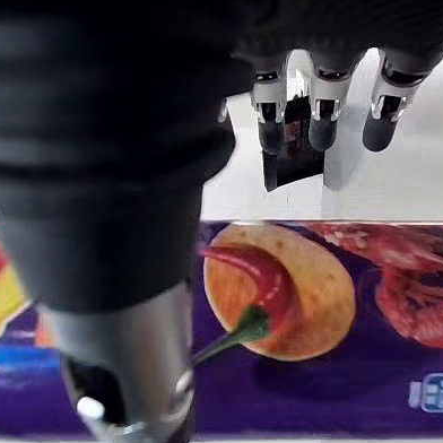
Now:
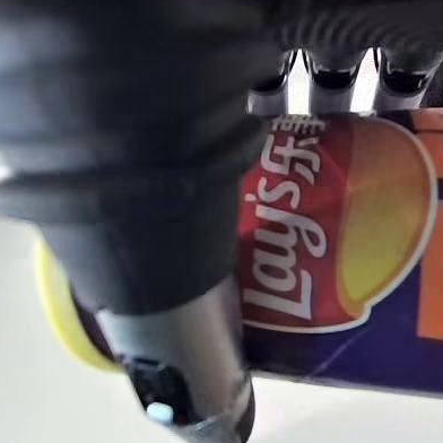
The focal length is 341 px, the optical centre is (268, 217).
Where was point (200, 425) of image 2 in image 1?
on the gripper
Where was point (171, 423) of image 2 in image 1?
on the gripper
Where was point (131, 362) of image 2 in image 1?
on the gripper
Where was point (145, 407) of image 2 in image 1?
on the gripper
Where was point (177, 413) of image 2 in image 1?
on the gripper
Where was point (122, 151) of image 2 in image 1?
on the gripper
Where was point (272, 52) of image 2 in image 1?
on the gripper
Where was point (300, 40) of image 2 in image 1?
on the gripper
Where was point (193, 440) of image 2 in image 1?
on the gripper
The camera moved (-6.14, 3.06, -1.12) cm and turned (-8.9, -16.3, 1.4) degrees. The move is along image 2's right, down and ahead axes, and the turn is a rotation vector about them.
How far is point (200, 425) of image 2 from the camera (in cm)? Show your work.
Same point in image 1: it moves with the camera, so can't triangulate
Depth ≈ 7.3 cm
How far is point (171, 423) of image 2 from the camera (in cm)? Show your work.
Same point in image 1: it moves with the camera, so can't triangulate
Depth ≈ 7.2 cm
